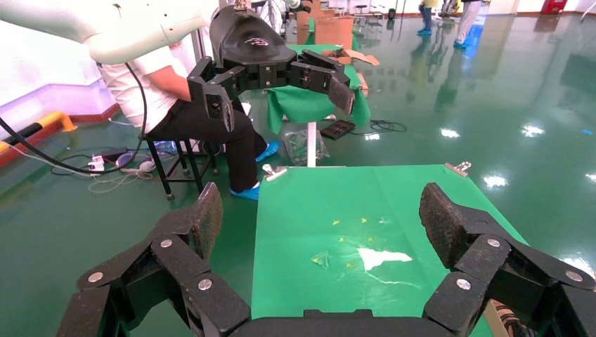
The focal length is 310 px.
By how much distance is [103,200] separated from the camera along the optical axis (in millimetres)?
2113

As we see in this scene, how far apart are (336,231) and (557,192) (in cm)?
219.1

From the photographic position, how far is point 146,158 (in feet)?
8.183

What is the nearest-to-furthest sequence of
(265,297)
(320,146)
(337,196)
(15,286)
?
(265,297), (337,196), (15,286), (320,146)

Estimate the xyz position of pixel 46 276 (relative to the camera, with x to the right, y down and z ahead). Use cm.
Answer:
(-135.1, 55.7, 161.8)

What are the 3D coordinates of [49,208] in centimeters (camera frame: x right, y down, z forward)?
(-168.9, 25.0, 204.6)

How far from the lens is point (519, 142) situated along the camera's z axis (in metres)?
2.657

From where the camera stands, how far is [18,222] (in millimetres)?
1939

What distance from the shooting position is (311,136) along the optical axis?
2112 mm

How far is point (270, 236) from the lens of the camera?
699 millimetres

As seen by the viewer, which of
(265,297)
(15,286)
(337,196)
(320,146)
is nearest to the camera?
(265,297)

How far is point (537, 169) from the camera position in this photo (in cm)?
232.3

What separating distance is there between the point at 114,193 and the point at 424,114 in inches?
113.95

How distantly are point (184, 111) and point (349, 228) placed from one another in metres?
0.919

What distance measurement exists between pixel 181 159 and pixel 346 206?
1.872m

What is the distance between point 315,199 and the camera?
804 millimetres

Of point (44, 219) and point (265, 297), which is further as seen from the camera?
point (44, 219)

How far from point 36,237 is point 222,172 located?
1.191 metres

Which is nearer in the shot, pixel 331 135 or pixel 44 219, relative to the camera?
pixel 44 219

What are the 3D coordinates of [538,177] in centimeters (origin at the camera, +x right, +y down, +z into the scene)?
(175.7, 4.5, 223.4)

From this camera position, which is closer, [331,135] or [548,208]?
[548,208]

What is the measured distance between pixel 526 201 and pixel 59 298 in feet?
9.141

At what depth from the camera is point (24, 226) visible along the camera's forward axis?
1908 millimetres
